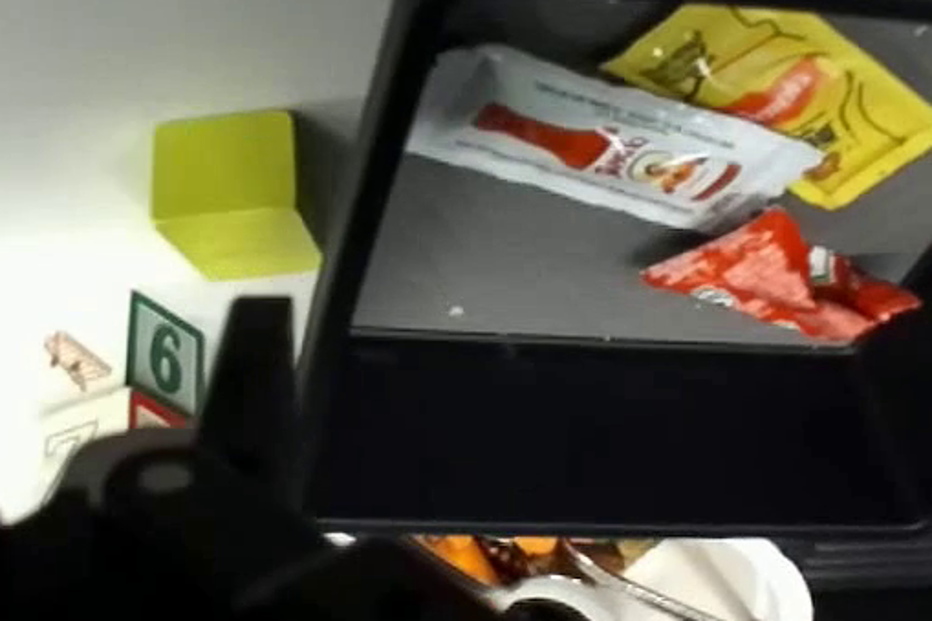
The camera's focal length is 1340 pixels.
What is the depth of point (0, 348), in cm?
35.5
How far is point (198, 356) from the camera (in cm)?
34.9
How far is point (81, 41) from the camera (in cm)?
26.4
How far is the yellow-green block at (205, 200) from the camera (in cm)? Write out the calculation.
Physical size ≈ 3.2 cm
Opposite edges: (149, 207), (299, 189)
Size in pixels = √((299 − 149)² + (207 − 189)²) = 151 px
Depth = focal length × physical size / size in pixels = 1340 × 3.2 / 151 = 28.4 cm
